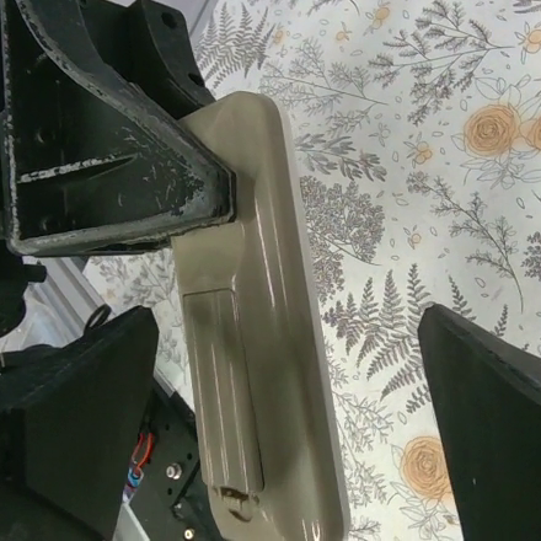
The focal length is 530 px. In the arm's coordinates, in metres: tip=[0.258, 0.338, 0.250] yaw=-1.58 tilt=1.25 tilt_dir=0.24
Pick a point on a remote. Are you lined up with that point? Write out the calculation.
Remote: at (256, 308)
Going straight down, the gripper lands at: (287, 317)
Gap right in the image ≈ -0.002 m
Gap up in the image ≈ 0.001 m
Image right, in the arm's axes = (cos(yaw), sin(yaw)) = (cos(-1.58), sin(-1.58)) = (-0.009, -1.000)
Image up, in the arm's axes = (-sin(yaw), cos(yaw)) = (1.000, -0.009)
Move = gap right × image right + gap up × image up = -0.002 × (-0.009, -1.000) + 0.001 × (1.000, -0.009) = (0.001, 0.002) m
New position = tip + move = (0.258, 0.338) + (0.001, 0.002) = (0.259, 0.340) m
Length of the move = √(0.001² + 0.002²) = 0.002 m
Lined up (within 0.02 m)? 0.002 < 0.02, so yes
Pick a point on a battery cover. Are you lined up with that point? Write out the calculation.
Battery cover: at (221, 400)
Going straight down, the gripper lands at: (287, 317)
Gap right in the image ≈ -0.018 m
Gap up in the image ≈ -0.022 m
Image right, in the arm's axes = (cos(yaw), sin(yaw)) = (cos(-1.58), sin(-1.58)) = (-0.009, -1.000)
Image up, in the arm's axes = (-sin(yaw), cos(yaw)) = (1.000, -0.009)
Move = gap right × image right + gap up × image up = -0.018 × (-0.009, -1.000) + (-0.022) × (1.000, -0.009) = (-0.022, 0.018) m
New position = tip + move = (0.258, 0.338) + (-0.022, 0.018) = (0.236, 0.356) m
Length of the move = √((-0.022)² + 0.018²) = 0.028 m
Lined up (within 0.02 m)? 0.028 ≥ 0.02, so no
